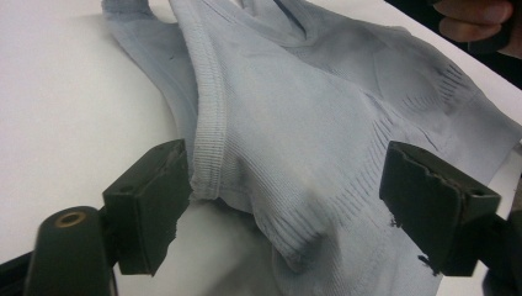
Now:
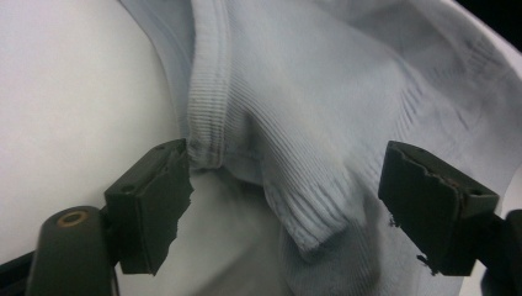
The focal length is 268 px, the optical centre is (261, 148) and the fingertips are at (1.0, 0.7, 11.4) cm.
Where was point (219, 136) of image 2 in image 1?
[217, 175]
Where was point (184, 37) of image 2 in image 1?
[189, 90]
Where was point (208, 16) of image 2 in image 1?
[208, 74]
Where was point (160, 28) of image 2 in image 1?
[169, 83]
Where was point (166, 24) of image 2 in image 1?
[174, 79]
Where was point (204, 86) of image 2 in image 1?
[207, 137]
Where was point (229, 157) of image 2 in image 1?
[224, 191]
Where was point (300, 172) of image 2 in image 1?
[281, 200]
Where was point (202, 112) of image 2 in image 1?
[204, 157]
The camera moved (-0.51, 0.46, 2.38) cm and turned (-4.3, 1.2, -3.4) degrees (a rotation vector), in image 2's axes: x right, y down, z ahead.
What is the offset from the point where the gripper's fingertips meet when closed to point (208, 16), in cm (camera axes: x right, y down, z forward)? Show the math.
Match in image 1: (208, 74)
Lens distortion: small
With the camera's turn undone = (208, 74) rotated by (4.3, -1.2, 3.4) degrees = (206, 48)
Parallax in y = 48 - 16 = 32 px
Pixels from centre = 48 - 148 = -100 px
Depth = (focal length * move down - pixels from centre * move ahead) / parallax = (268 * 0.46 - (-100) * 2.38) / 32 = (123.28 - (-238)) / 32 = 361.28 / 32 = 11.3 cm
Right of the camera = (x - centre x) * depth / focal length = (208 - 261) * 11.3 / 268 = -2.2 cm
Down from the camera = (y - centre y) * depth / focal length = (16 - 148) * 11.3 / 268 = -5.6 cm
Offset = (right, down, depth) - fingertips = (-2.2, -5.6, 11.3) - (1.0, 0.7, 11.4) = (-3.2, -6.3, -0.1) cm
Between the fingers? no
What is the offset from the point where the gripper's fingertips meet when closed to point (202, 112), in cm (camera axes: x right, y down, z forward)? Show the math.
Match in image 1: (204, 157)
Lens distortion: small, but the shift is too small to rely on once the turn is undone
Estimated depth: about 10.1 cm
Right of the camera = (x - centre x) * depth / focal length = (202 - 261) * 10.1 / 268 = -2.2 cm
Down from the camera = (y - centre y) * depth / focal length = (112 - 148) * 10.1 / 268 = -1.4 cm
Offset = (right, down, depth) - fingertips = (-2.2, -1.4, 10.1) - (1.0, 0.7, 11.4) = (-3.2, -2.1, -1.3) cm
Between the fingers? no
